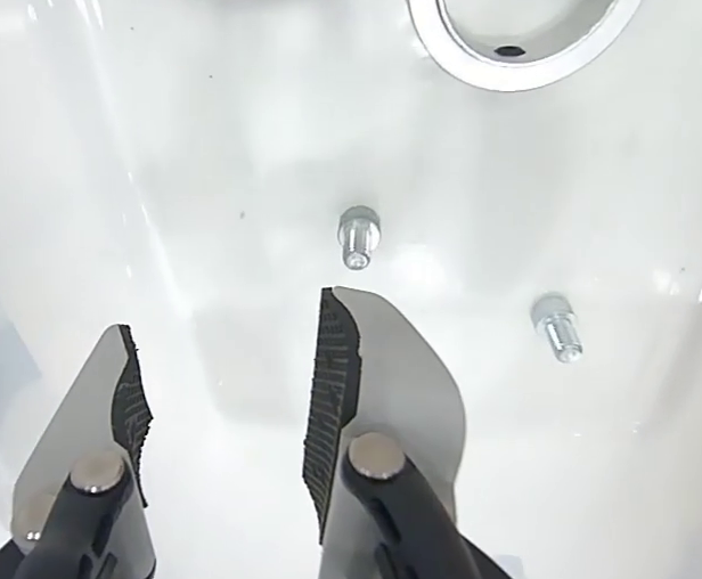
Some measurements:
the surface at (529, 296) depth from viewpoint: 18 centimeters
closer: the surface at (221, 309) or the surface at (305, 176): the surface at (305, 176)
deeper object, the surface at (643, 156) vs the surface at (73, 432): the surface at (643, 156)
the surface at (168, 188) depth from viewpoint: 17 centimeters
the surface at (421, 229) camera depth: 17 centimeters
